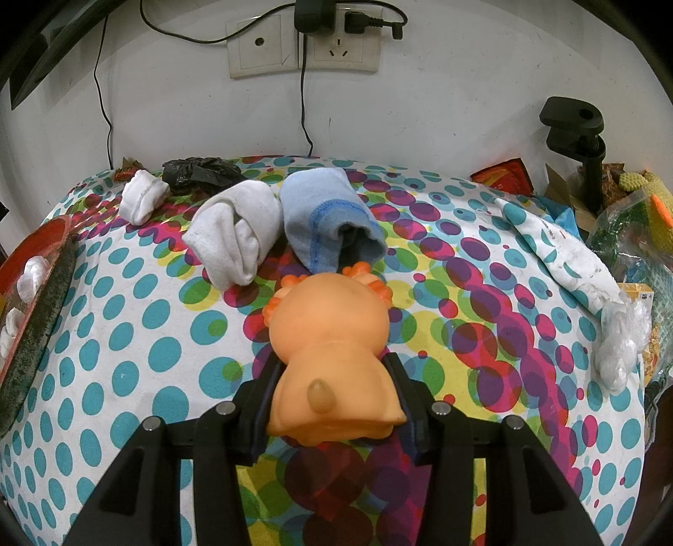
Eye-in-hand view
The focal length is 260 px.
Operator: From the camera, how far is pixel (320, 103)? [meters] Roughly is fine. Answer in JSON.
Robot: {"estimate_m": 0.24}
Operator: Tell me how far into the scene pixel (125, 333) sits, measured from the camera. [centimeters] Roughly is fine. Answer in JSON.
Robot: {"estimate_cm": 13}
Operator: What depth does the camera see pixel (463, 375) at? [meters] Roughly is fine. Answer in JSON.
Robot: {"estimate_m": 0.12}
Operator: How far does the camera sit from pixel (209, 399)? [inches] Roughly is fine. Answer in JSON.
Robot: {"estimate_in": 4}
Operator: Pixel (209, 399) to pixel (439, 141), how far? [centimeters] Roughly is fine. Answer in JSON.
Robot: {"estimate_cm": 33}
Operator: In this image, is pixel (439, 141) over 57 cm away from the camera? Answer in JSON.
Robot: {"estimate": false}
